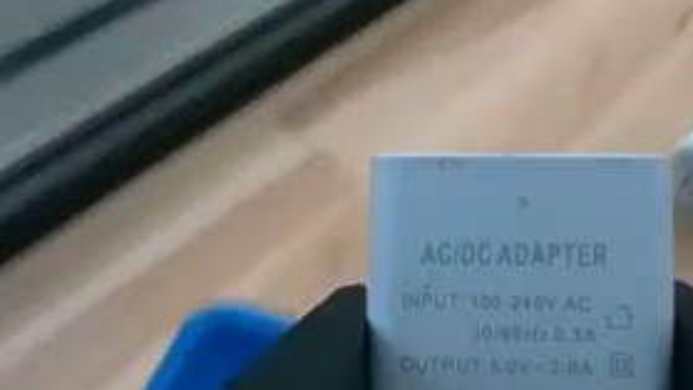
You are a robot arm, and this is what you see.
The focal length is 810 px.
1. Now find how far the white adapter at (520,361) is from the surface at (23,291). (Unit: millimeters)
Roughly 188 mm in a straight line.
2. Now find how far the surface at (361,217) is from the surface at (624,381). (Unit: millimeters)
Roughly 170 mm in a straight line.
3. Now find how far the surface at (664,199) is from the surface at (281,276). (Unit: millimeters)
Roughly 162 mm in a straight line.
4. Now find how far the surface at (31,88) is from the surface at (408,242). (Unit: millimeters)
Roughly 1555 mm in a straight line.
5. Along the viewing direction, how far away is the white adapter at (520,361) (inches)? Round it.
Maybe 4 in.
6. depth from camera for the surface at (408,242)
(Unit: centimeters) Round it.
It's about 10 cm away.
